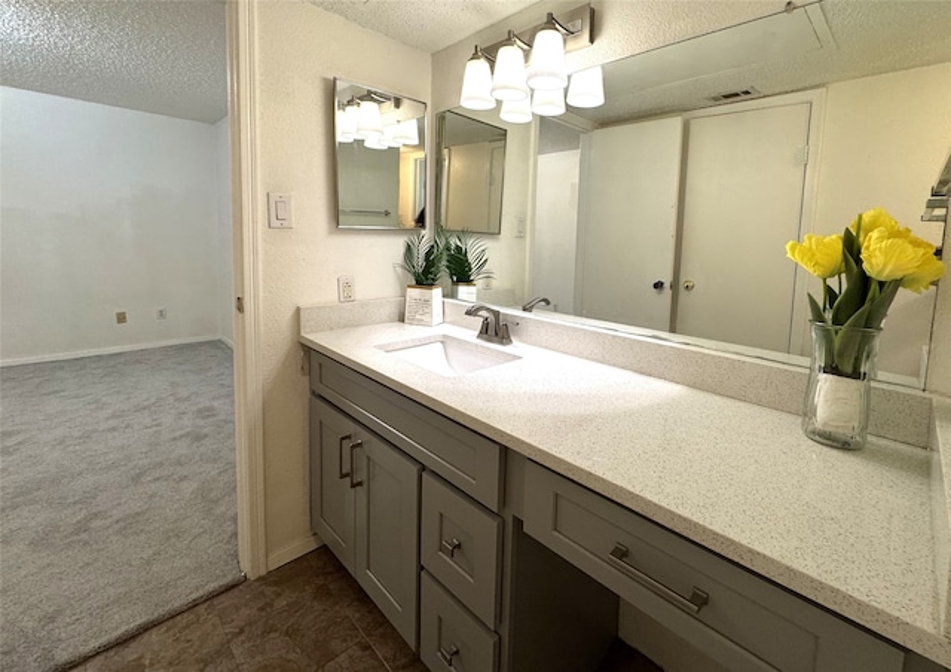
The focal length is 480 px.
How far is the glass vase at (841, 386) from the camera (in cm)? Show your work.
Endpoints: (847, 328), (833, 447)
Actual size ≈ 21.7 cm
Size in pixels = √((847 - 833)² + (447 - 328)²) = 120 px
Depth = focal length × actual size / size in pixels = 480 × 21.7 / 120 = 86.8 cm
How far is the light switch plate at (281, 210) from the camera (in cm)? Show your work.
Endpoints: (279, 192), (280, 228)
Actual size ≈ 12.3 cm
Size in pixels = √((280 - 279)² + (228 - 192)²) = 36 px
Depth = focal length × actual size / size in pixels = 480 × 12.3 / 36 = 164.0 cm
